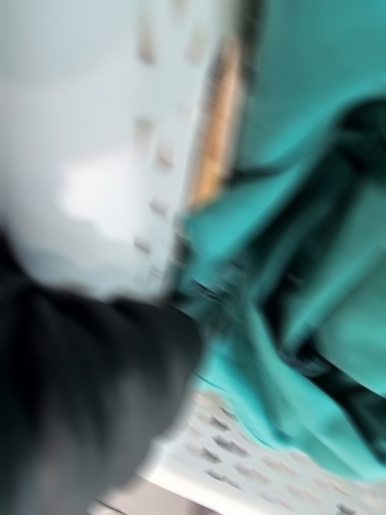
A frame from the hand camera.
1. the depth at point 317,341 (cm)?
About 10.0 cm
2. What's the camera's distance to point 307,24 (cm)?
About 6.4 cm
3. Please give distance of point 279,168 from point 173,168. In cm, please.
About 3.5 cm
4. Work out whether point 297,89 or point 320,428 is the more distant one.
Point 320,428
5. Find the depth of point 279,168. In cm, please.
About 8.4 cm
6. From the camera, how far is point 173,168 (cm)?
About 7.5 cm
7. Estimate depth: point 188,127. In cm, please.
About 7.3 cm
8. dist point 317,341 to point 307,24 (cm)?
About 9.9 cm
